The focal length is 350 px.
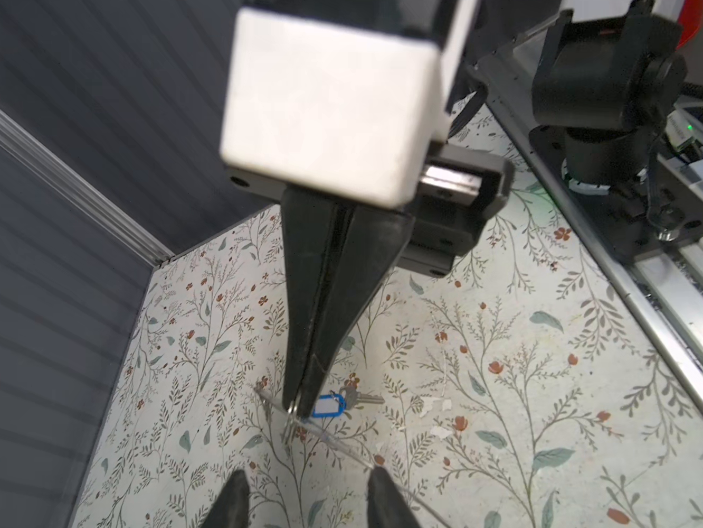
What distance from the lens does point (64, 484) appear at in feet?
1.58

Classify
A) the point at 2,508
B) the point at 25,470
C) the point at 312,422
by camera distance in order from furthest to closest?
1. the point at 25,470
2. the point at 2,508
3. the point at 312,422

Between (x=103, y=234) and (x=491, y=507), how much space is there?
0.80m

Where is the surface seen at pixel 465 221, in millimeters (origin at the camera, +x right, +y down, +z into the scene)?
(43, -15, 146)

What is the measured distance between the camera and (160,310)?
2.111 feet

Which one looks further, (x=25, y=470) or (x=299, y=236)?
(x=25, y=470)

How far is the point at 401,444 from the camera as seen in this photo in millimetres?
330

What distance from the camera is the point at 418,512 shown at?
29.4cm

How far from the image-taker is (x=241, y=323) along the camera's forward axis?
0.52 meters

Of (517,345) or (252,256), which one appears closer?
(517,345)

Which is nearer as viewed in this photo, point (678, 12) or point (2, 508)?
point (678, 12)

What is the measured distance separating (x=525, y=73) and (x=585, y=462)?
1.568 feet

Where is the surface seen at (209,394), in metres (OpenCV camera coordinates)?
(-0.201, 0.171, 0.469)

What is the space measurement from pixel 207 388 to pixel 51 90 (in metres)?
0.53

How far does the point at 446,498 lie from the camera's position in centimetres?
29.2

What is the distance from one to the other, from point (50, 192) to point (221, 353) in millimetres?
478

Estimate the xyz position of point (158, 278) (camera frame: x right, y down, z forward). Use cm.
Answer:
(-41.7, 3.0, 71.7)

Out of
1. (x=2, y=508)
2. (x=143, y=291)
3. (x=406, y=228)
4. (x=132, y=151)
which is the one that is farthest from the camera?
(x=143, y=291)

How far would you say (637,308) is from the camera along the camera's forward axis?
1.053 ft

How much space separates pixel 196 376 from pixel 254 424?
150mm

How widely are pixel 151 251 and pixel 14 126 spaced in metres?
0.32

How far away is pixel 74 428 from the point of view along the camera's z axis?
0.52 meters

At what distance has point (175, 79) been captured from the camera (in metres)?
0.56
